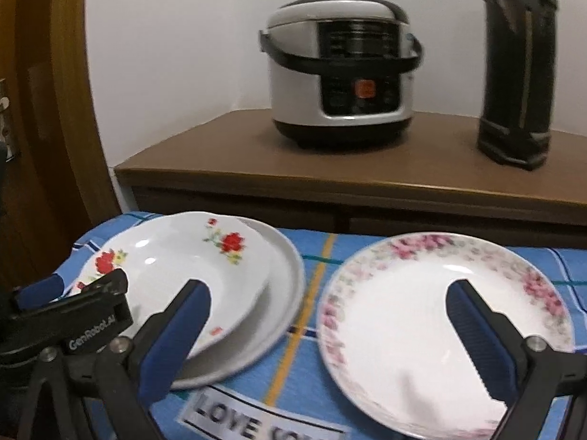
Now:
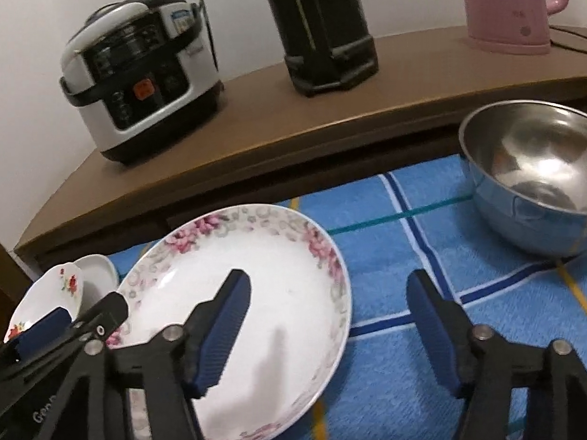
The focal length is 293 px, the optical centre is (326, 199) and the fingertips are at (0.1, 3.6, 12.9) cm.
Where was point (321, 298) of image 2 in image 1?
[534, 323]
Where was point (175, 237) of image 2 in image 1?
[401, 243]
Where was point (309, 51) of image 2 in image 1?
[516, 127]
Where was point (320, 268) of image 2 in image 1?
[533, 303]
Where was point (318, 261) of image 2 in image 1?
[531, 298]
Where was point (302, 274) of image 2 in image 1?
[514, 304]
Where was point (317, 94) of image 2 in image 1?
[506, 164]
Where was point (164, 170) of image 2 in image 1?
[366, 173]
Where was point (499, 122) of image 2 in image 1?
out of view
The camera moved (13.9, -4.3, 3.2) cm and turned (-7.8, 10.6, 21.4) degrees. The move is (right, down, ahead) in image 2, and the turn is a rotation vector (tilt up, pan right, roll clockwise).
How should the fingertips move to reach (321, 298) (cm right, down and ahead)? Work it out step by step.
In image 1: (534, 323)
Lens distortion: too large to triangulate
Depth by eye ≈ 15.7 cm
Right of the camera ≈ -0.2 cm
Down from the camera ≈ 5.5 cm
From the fingertips = (right, down, depth) - fingertips = (-0.2, 5.5, 15.7) - (0.1, 3.6, 12.9) = (-0.3, 1.9, 2.8) cm
Would the fingertips close on that exact spot? no
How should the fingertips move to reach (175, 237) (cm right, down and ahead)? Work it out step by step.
In image 1: (401, 243)
Lens distortion: too large to triangulate
Depth by eye ≈ 20.7 cm
Right of the camera ≈ -11.8 cm
Down from the camera ≈ 3.0 cm
From the fingertips = (right, down, depth) - fingertips = (-11.8, 3.0, 20.7) - (0.1, 3.6, 12.9) = (-11.9, -0.6, 7.8) cm
Would the fingertips close on that exact spot? no
